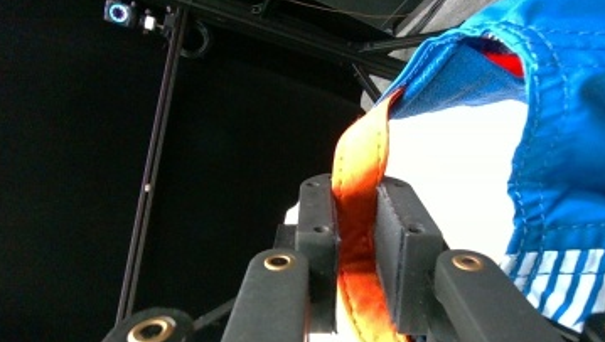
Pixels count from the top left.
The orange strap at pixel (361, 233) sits 12 centimetres from the camera.
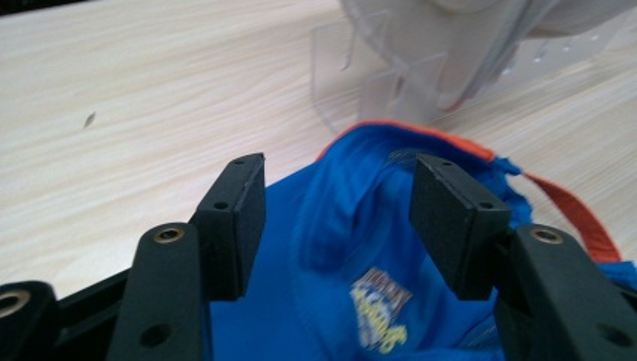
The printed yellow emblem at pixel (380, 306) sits 17 centimetres from the camera.
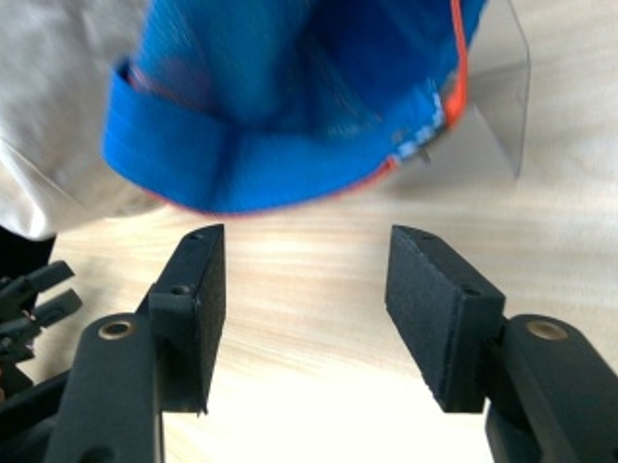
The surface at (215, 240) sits 9 centimetres from the camera.
